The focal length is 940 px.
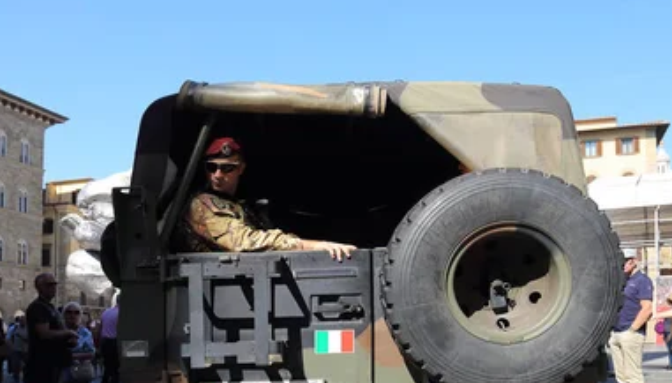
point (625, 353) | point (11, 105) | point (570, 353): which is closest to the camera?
point (570, 353)

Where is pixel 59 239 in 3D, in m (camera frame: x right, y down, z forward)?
(-23.35, 4.01, 78.64)

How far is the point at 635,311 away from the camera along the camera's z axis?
370 inches

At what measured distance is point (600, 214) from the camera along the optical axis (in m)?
3.95

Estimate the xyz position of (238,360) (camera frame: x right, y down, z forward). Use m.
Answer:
(-0.42, 0.73, 4.01)

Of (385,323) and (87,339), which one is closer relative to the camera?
(385,323)

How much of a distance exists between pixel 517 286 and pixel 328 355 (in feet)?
2.93

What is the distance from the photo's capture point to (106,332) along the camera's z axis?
12938 millimetres

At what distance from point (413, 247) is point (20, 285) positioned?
6718 cm

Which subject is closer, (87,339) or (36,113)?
(87,339)

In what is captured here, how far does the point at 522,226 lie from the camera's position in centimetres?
391

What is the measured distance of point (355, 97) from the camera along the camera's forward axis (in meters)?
4.37

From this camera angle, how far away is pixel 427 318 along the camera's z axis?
3844mm

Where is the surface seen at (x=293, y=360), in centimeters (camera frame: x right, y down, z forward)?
(-19, 76, 417)

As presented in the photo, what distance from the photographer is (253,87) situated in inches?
170

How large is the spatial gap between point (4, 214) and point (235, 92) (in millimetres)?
65285

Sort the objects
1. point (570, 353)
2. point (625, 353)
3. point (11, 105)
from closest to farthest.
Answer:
point (570, 353) < point (625, 353) < point (11, 105)

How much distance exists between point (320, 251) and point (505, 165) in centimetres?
100

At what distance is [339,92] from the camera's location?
14.5 ft

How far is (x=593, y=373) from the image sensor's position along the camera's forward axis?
4.18m

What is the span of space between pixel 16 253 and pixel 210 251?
65986mm

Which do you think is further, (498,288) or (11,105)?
(11,105)

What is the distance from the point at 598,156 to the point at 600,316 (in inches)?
2670
